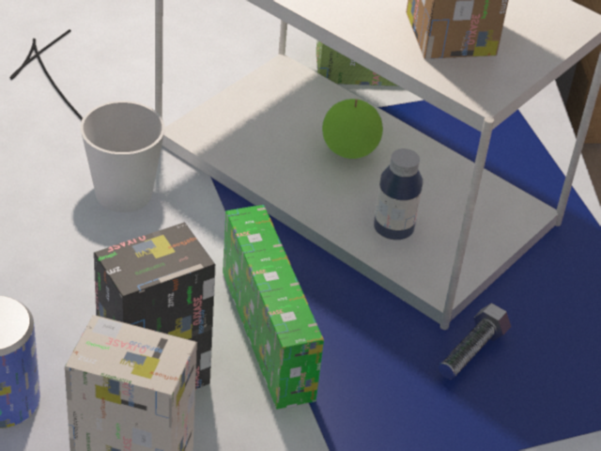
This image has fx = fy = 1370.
the camera and the box at (271, 307) more than 0.53 meters apart?
yes
I'd like the distance from the camera to the cup at (123, 171). (in m) No need to be exact.
approximately 1.4 meters
From the camera's point of view, is the bolt at (475, 339) or point (569, 144) farther away?
point (569, 144)
Work out how far point (528, 76) is from the camera's viewpoint. (in m) No need to be exact.
approximately 1.3 meters
Find the distance between point (348, 48) and the camera. (in m) No need to be exact.
approximately 1.3 meters
